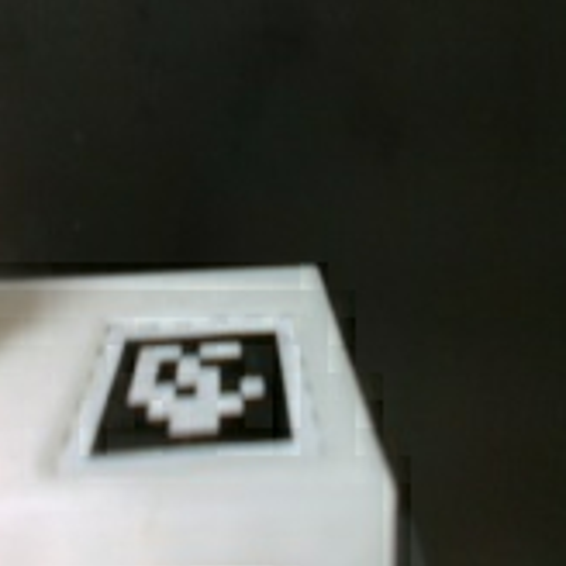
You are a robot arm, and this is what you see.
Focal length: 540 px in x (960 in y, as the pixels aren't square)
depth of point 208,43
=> Estimated at 130 mm.
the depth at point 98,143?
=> I'd say 132 mm.
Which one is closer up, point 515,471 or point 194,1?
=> Going with point 194,1.
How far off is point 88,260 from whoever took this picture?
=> The depth is 136 mm.
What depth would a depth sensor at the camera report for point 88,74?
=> Close to 129 mm.
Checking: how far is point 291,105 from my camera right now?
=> Its depth is about 134 mm.
